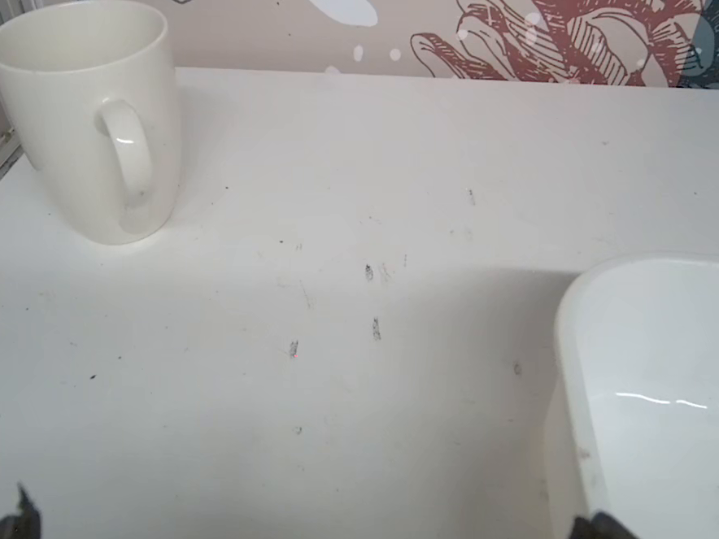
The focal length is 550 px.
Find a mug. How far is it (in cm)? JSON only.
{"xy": [89, 154], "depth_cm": 24.9}
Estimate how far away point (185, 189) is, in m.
0.339
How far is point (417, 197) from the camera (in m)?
0.328
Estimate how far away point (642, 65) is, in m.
0.447
